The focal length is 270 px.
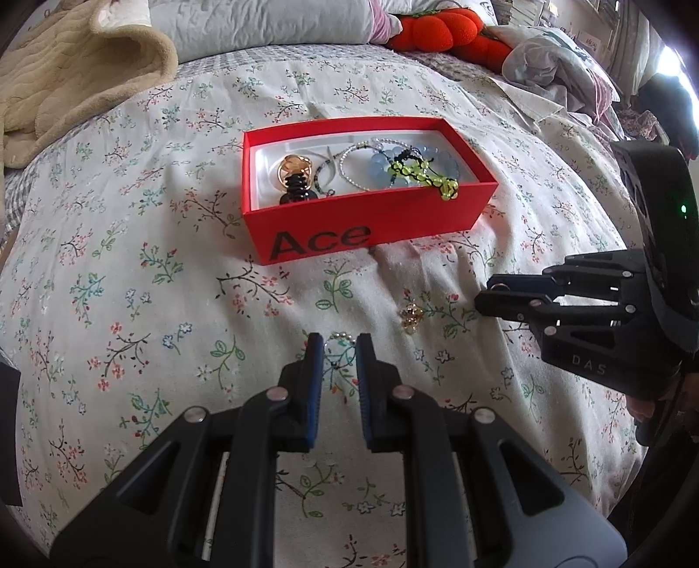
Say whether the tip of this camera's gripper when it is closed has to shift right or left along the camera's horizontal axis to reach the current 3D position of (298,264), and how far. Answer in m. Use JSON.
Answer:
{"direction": "left", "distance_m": 0.028}

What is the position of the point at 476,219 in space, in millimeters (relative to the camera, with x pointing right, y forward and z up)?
(116, 200, 46)

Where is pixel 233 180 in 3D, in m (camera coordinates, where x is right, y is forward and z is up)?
(-0.097, 0.227, 0.089)

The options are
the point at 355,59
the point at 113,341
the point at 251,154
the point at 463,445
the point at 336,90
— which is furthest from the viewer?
the point at 355,59

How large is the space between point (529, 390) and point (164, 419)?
235mm

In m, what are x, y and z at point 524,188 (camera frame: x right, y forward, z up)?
(0.228, 0.259, 0.106)

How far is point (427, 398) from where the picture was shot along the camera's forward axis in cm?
7.3

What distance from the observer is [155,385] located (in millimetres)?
129

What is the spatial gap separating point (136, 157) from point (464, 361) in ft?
1.430

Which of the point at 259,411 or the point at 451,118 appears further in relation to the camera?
the point at 451,118

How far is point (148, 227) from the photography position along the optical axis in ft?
0.628

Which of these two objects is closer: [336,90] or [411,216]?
[411,216]

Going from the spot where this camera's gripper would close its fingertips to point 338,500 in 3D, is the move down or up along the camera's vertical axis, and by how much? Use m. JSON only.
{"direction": "down", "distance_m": 0.088}

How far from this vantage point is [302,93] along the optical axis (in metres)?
0.331

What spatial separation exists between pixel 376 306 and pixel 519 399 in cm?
11.7

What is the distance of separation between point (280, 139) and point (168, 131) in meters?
0.244

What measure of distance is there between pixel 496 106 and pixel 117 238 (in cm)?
65.2

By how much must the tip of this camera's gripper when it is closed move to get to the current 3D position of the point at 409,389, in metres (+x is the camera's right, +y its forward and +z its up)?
(0.023, -0.052, -0.002)

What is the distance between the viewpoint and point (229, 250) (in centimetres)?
18.4

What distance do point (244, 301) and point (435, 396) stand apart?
5.29 inches

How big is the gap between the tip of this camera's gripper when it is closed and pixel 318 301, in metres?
0.049

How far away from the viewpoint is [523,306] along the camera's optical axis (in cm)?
13.1

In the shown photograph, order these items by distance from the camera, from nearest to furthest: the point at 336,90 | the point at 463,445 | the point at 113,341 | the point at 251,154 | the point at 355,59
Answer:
1. the point at 463,445
2. the point at 113,341
3. the point at 251,154
4. the point at 336,90
5. the point at 355,59

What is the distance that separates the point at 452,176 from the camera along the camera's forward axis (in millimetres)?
183

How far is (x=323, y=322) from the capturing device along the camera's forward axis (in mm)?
167

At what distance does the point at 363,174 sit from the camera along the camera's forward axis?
0.186m

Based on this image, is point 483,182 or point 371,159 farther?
point 371,159
